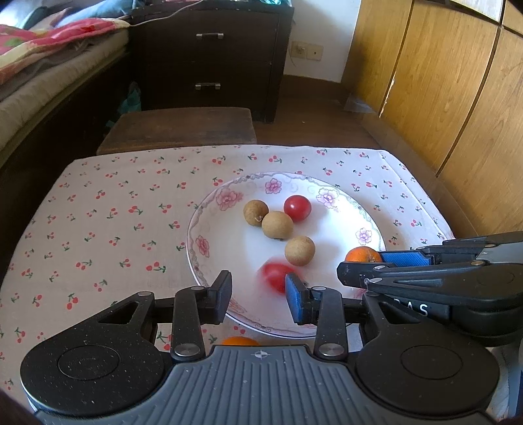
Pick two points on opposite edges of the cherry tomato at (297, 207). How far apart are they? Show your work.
Real size ≈ 2.8 cm
Edge pixels: (288, 197), (307, 217)
Size in the image = sqrt((307 - 288)^2 + (217 - 197)^2) = 28 px
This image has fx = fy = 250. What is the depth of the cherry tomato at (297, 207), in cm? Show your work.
Depth = focal length * real size / size in the image = 250 * 2.8 / 28 = 25.0 cm
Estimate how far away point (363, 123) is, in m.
1.041
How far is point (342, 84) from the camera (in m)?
1.171
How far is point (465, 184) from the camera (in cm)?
53.5
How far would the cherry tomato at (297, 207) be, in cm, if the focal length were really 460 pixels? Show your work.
Depth = focal length * real size / size in the image = 460 * 2.8 / 28 = 46.0 cm
